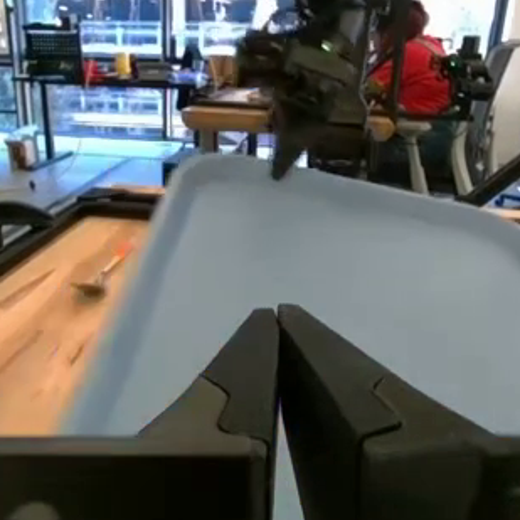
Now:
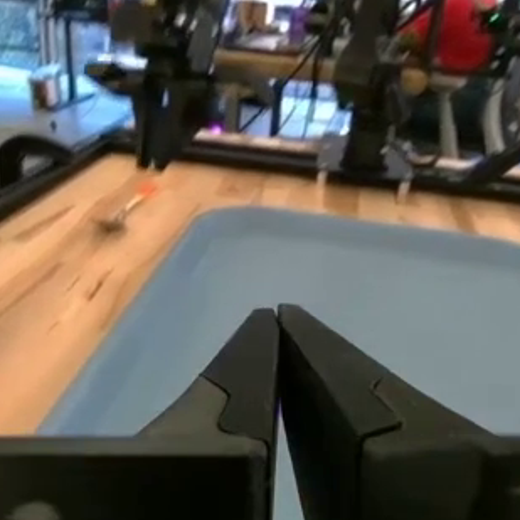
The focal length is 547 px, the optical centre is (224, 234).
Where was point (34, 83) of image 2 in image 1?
[12, 144]
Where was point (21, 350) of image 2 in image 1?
[3, 422]
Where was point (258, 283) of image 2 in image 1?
hidden
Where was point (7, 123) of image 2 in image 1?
out of view
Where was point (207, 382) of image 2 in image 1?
on the gripper
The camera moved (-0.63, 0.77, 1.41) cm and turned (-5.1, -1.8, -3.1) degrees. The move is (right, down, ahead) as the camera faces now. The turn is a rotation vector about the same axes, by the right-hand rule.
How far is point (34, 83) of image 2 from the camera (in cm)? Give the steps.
Match in image 1: (12, 144)
Lens distortion: small
Without the rotation = (12, 144) rotated by (5.1, 1.8, 3.1) degrees = (34, 83)
Disparity in x = 34 - 34 = 0 px, too small to triangulate
Depth by eye ≈ 482.4 cm
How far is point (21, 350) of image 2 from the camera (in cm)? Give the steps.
Match in image 1: (3, 422)
Lens distortion: small
Without the rotation = (3, 422) rotated by (5.1, 1.8, 3.1) degrees = (20, 356)
Disparity in y = 356 - 350 = 6 px, too small to triangulate
Depth by eye ≈ 37.5 cm
